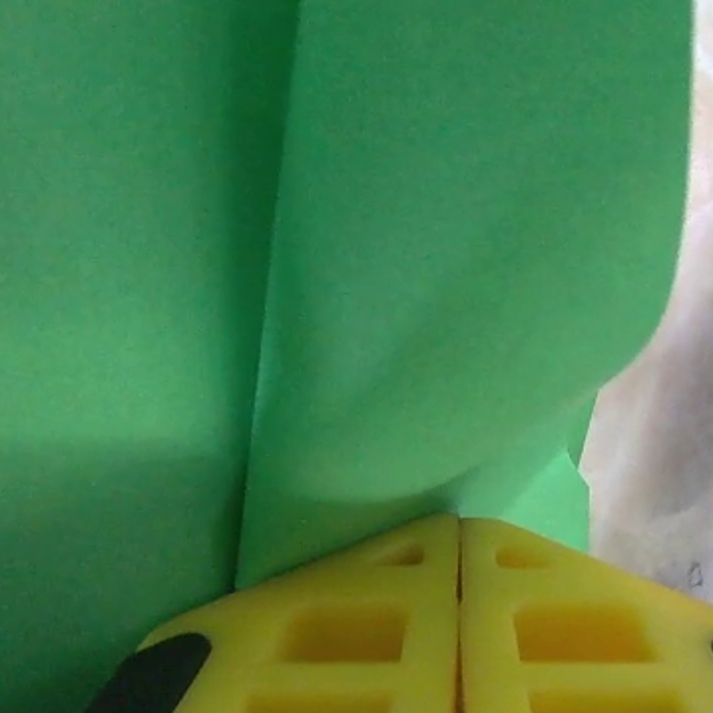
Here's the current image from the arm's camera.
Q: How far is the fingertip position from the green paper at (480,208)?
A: 2.0 inches
